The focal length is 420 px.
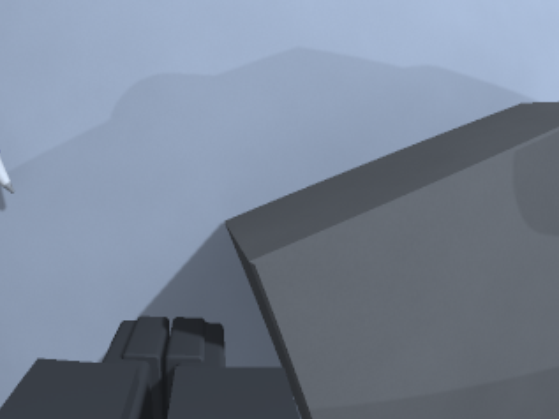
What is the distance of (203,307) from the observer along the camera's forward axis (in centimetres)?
13.2

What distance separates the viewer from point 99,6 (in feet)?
0.363

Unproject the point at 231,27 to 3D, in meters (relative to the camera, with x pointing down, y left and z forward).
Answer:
(-0.057, 0.013, 0.121)

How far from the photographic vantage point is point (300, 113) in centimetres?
13.0

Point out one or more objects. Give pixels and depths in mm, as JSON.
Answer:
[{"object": "box", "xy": [450, 312], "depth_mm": 97}]

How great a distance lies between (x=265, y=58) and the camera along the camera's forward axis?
12.5cm

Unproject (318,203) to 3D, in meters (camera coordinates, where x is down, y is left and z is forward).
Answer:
(-0.002, -0.010, 0.109)

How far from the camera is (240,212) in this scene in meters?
0.130

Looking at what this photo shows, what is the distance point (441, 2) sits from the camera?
0.137 m

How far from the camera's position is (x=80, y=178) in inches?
4.60

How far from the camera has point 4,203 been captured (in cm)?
11.1
